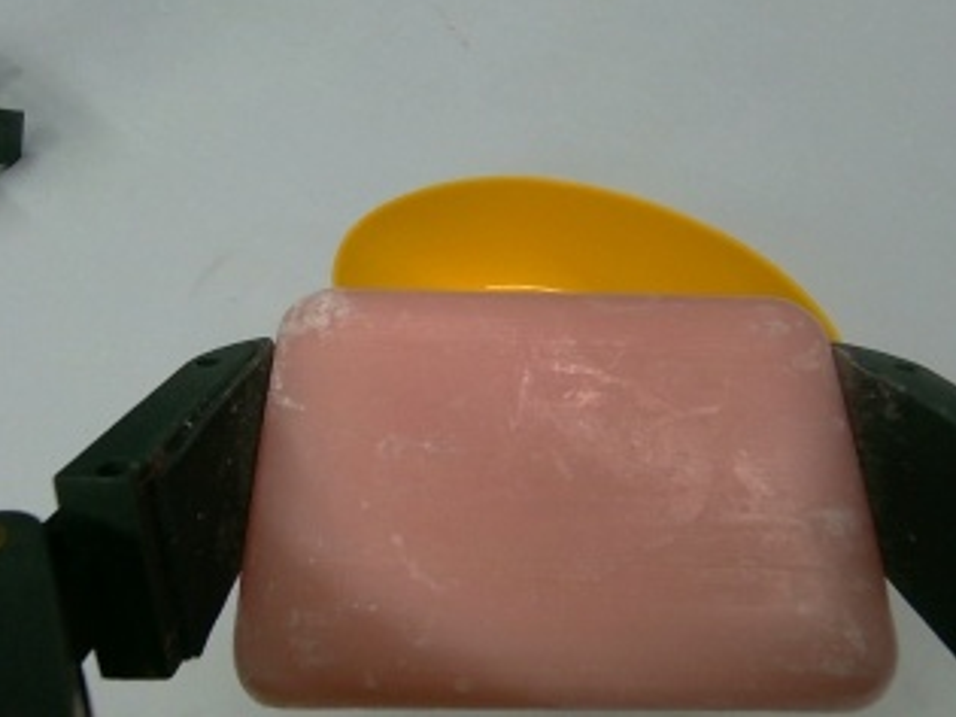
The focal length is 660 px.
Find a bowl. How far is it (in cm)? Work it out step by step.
Location: (547, 241)
Edges: (355, 223), (781, 267)
Size in pixels = sqrt((781 - 355)^2 + (267 - 223)^2) = 428 px
Physical size ≈ 10.8 cm
Depth = focal length * physical size / size in pixels = 660 * 10.8 / 428 = 16.7 cm
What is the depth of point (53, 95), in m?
0.32
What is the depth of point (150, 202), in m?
0.27
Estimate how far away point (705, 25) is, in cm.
28.1
